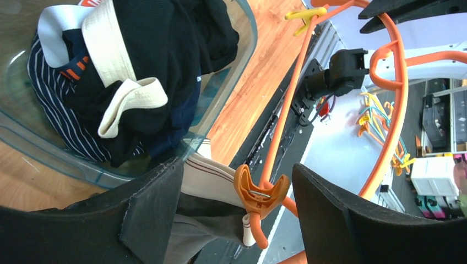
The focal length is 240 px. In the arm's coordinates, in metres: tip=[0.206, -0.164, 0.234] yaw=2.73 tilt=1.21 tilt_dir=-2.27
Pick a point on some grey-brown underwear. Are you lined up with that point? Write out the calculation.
Grey-brown underwear: at (212, 181)
Where the gripper would land if it went straight down: (190, 170)
Offset right in the image ≈ 0.013 m
Offset up in the image ≈ -0.008 m
Image right, in the arm's axes = (cos(yaw), sin(yaw)) = (cos(2.73), sin(2.73)) = (-0.916, 0.400)
Image up, in the arm's axes = (-sin(yaw), cos(yaw)) = (-0.400, -0.916)
Move = offset right * image right + offset up * image up = 0.013 * (-0.916, 0.400) + (-0.008) * (-0.400, -0.916) = (-0.009, 0.013) m
Goal = tip + move = (0.206, -0.164) + (-0.009, 0.013) = (0.197, -0.151) m
Length of the move = sqrt((-0.009)^2 + 0.013^2) = 0.016 m
Lined up (within 0.02 m)? 0.016 < 0.02, so yes
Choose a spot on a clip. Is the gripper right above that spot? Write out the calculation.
Clip: at (260, 193)
Where the gripper would land if it went straight down: (190, 170)
Offset right in the image ≈ 0.019 m
Offset up in the image ≈ -0.018 m
Image right, in the arm's axes = (cos(yaw), sin(yaw)) = (cos(2.73), sin(2.73)) = (-0.916, 0.400)
Image up, in the arm's axes = (-sin(yaw), cos(yaw)) = (-0.400, -0.916)
Move = offset right * image right + offset up * image up = 0.019 * (-0.916, 0.400) + (-0.018) * (-0.400, -0.916) = (-0.010, 0.024) m
Goal = tip + move = (0.206, -0.164) + (-0.010, 0.024) = (0.196, -0.140) m
Length of the move = sqrt((-0.010)^2 + 0.024^2) = 0.026 m
Lined up (within 0.02 m)? 0.026 >= 0.02, so no
